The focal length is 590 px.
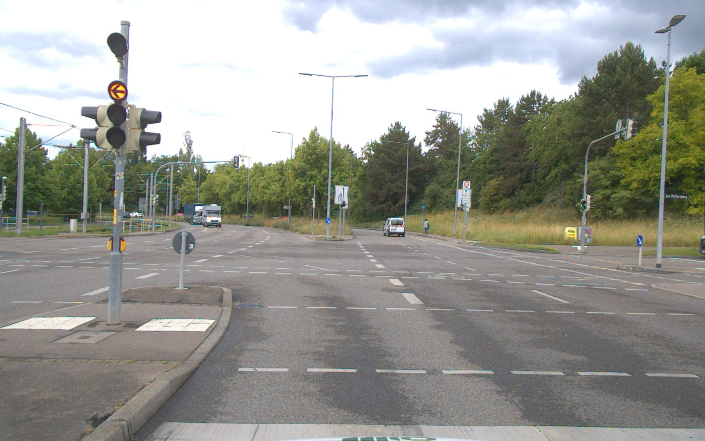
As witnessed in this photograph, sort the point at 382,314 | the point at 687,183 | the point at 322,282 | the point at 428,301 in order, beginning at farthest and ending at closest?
the point at 687,183, the point at 322,282, the point at 428,301, the point at 382,314

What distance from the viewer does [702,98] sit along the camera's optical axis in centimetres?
4710

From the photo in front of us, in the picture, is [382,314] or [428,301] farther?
[428,301]

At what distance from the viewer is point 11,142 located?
222 ft

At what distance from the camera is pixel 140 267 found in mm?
17264

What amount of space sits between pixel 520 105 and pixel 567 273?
187 feet

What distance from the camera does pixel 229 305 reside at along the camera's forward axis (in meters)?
10.1

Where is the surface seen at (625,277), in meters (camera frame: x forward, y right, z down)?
(17.03, 7.69, 1.66)

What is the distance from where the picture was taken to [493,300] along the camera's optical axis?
11451mm

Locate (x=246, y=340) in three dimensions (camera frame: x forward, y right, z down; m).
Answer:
(7.43, -1.40, 1.48)

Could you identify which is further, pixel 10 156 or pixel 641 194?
pixel 10 156

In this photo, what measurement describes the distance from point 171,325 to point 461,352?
3.93m

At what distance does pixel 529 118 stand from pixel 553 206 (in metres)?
9.19

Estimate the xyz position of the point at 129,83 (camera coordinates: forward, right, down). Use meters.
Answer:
(7.95, -3.07, -1.70)

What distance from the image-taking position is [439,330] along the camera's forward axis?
8140mm

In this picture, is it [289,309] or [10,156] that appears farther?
[10,156]

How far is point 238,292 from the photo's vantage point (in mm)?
11673

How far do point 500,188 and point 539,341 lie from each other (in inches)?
2575

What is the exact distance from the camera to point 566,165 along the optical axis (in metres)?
58.3

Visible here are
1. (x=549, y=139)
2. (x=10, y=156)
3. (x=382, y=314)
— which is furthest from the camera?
(x=10, y=156)

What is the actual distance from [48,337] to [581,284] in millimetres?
11883

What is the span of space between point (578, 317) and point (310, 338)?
455 cm

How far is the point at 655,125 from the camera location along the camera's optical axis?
47.9 m
